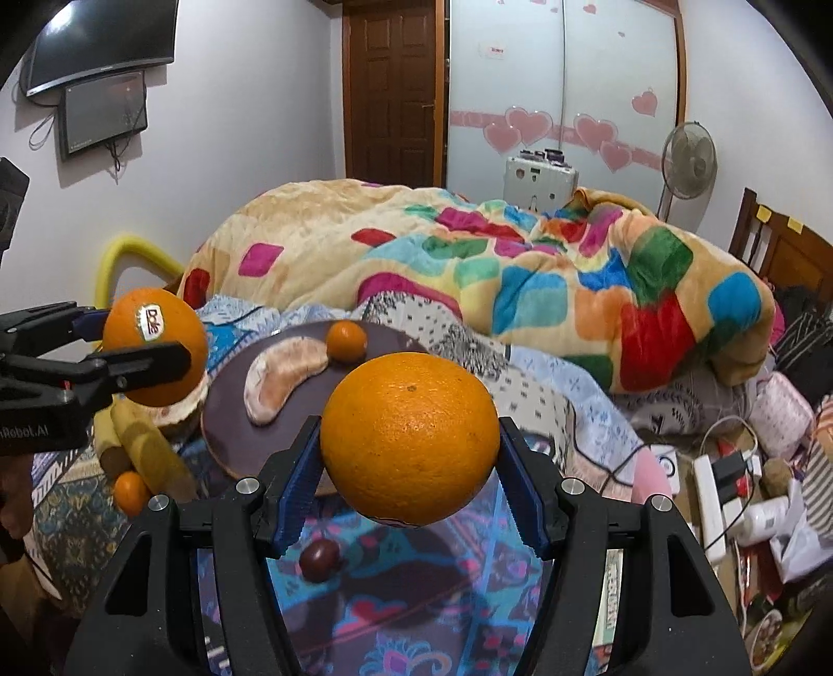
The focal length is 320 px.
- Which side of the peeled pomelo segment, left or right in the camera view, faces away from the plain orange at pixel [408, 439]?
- left
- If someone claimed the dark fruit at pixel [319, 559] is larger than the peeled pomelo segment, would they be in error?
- yes
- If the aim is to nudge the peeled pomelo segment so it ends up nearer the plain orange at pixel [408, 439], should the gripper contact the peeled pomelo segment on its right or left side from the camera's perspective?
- left
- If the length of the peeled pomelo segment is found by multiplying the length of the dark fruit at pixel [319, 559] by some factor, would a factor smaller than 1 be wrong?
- yes
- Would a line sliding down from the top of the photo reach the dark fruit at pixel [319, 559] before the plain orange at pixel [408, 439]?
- no
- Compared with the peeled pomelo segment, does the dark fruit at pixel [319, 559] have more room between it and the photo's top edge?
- yes
